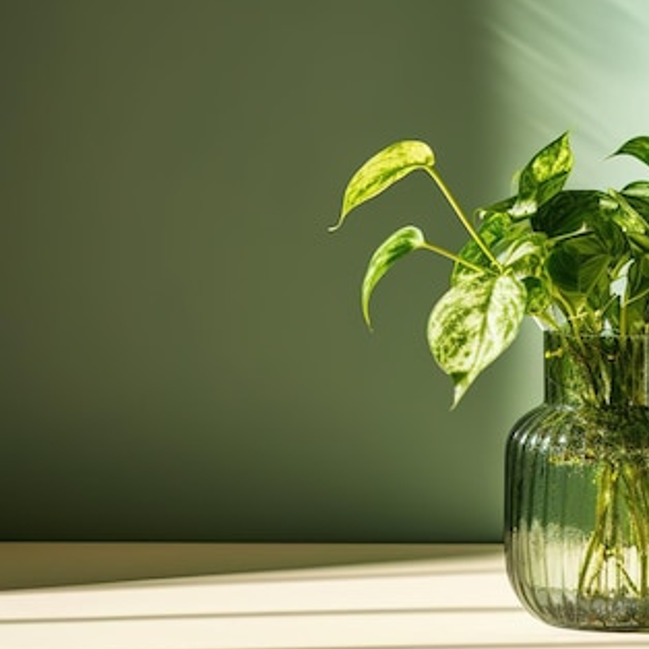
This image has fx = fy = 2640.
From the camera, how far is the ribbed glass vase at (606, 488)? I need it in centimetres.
157.8 cm.
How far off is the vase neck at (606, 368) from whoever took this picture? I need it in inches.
63.0 in.
